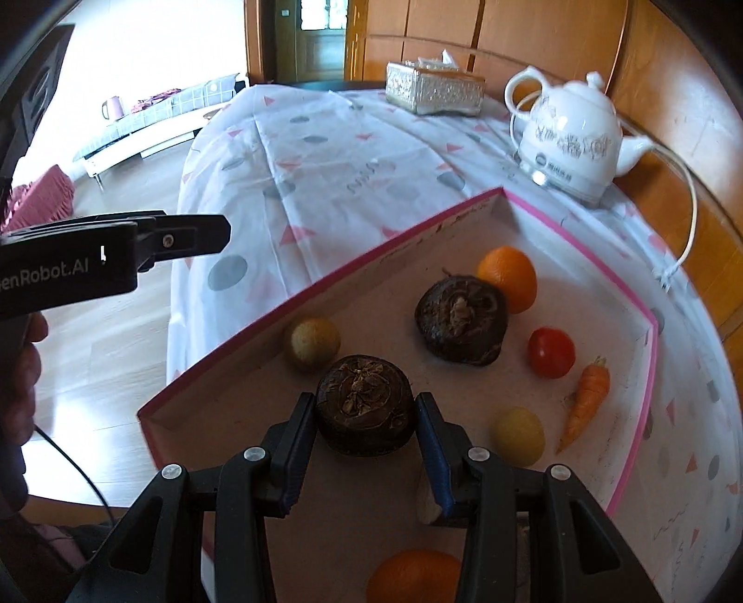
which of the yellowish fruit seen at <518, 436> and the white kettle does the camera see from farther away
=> The white kettle.
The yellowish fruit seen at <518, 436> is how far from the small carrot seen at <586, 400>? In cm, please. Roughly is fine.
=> 6 centimeters.
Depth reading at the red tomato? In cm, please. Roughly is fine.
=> 13 centimeters.
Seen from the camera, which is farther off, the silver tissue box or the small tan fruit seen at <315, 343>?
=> The silver tissue box.
